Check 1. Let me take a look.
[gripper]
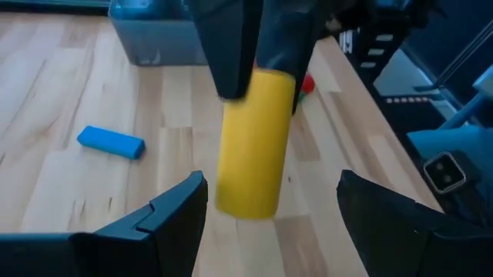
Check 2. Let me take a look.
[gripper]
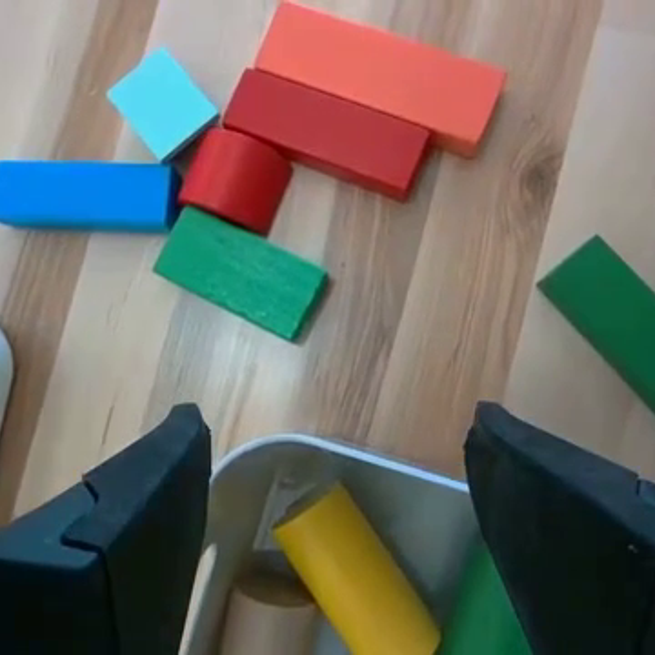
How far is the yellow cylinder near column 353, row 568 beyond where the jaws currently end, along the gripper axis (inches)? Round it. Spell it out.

Two inches

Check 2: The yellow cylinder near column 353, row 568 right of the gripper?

Yes

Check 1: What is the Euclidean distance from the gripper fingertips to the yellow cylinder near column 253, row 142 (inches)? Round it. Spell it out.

One inch

